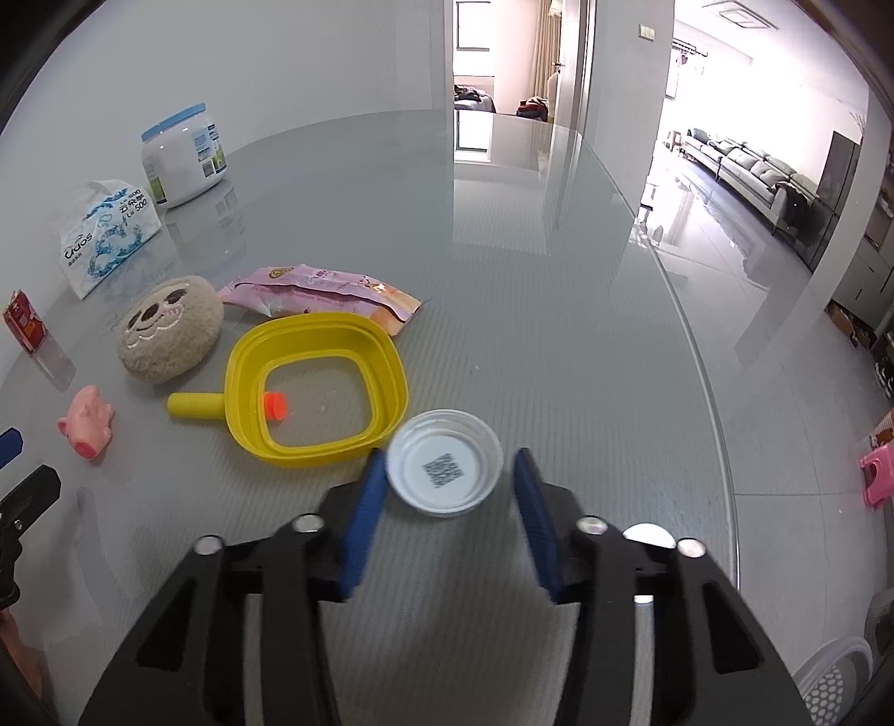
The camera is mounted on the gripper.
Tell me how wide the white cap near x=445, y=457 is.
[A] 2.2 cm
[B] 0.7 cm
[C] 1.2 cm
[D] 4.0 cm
D

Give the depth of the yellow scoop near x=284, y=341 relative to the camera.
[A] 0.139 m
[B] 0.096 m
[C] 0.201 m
A

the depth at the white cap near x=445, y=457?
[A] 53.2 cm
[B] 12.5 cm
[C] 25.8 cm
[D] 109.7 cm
B

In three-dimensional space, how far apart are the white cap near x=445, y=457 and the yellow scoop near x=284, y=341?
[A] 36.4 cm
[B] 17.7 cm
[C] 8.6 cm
C

